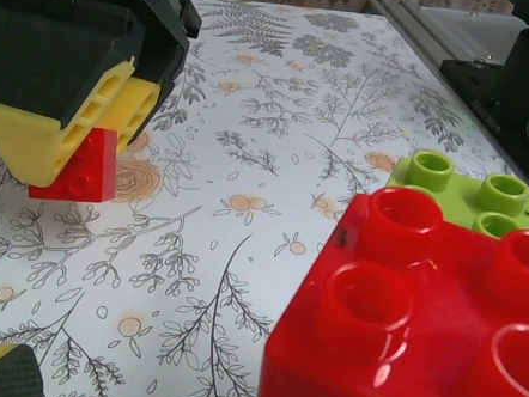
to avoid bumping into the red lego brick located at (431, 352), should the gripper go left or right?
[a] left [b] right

[a]

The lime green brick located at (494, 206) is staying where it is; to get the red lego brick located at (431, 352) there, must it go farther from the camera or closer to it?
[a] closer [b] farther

[b]

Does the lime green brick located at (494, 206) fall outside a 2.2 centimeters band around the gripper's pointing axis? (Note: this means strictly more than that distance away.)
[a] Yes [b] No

[a]

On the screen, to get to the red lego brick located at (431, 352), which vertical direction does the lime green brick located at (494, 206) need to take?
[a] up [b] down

[b]

